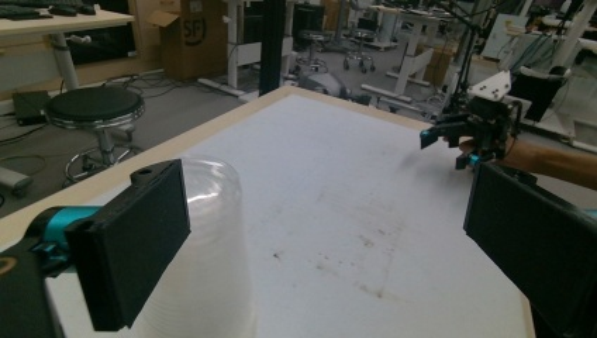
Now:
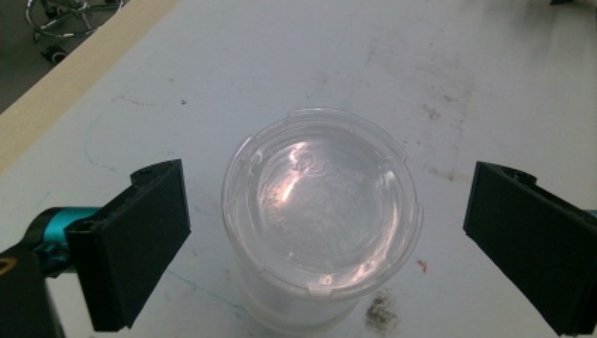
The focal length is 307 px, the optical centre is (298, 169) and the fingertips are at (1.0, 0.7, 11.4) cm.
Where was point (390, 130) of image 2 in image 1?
[328, 252]
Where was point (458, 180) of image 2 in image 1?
[386, 298]
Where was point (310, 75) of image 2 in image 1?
[268, 206]
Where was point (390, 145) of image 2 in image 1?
[327, 264]
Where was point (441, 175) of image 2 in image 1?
[370, 292]
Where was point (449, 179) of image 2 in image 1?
[378, 296]
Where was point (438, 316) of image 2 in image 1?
out of view
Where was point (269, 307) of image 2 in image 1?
out of view
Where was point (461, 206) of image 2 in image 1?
[389, 320]
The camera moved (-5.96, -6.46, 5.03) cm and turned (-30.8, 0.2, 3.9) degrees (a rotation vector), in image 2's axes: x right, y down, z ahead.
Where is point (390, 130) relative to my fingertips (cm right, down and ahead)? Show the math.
Match in image 1: (328, 252)
Lens distortion: small
With the camera's turn undone = (328, 252) rotated by (30.8, -0.2, -3.9) degrees = (327, 81)
Disparity in x = 327 - 390 = -63 px
Pixels from centre = 327 - 298 = 29 px
Depth = (focal length * move right - pixels from centre * move ahead) / disparity = (307 * (-5.96) - 29 * 5.03) / (-63) = (-1829.72 - 145.87) / (-63) = -1975.59 / (-63) = 31.4 cm
Right of the camera = (x - centre x) * depth / focal length = (390 - 298) * 31.4 / 307 = 9.4 cm
Down from the camera = (y - centre y) * depth / focal length = (130 - 169) * 31.4 / 307 = -4.0 cm
From the fingertips = (right, down, depth) - fingertips = (9.4, -4.0, 31.4) - (1.0, 0.7, 11.4) = (8.4, -4.7, 20.0) cm
Between the fingers? no
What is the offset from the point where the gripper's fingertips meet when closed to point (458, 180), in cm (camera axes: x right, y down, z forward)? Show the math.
Match in image 1: (386, 298)
Lens distortion: small
With the camera's turn undone = (386, 298) rotated by (30.8, -0.2, -3.9) degrees = (382, 120)
Disparity in x = 382 - 458 = -76 px
Pixels from centre = 382 - 298 = 84 px
Depth = (focal length * move right - pixels from centre * move ahead) / disparity = (307 * (-5.96) - 84 * 5.03) / (-76) = (-1829.72 - 422.52) / (-76) = -2252.24 / (-76) = 29.6 cm
Right of the camera = (x - centre x) * depth / focal length = (458 - 298) * 29.6 / 307 = 15.4 cm
Down from the camera = (y - centre y) * depth / focal length = (180 - 169) * 29.6 / 307 = 1.1 cm
From the fingertips = (right, down, depth) - fingertips = (15.4, 1.1, 29.6) - (1.0, 0.7, 11.4) = (14.4, 0.4, 18.2) cm
Between the fingers? no
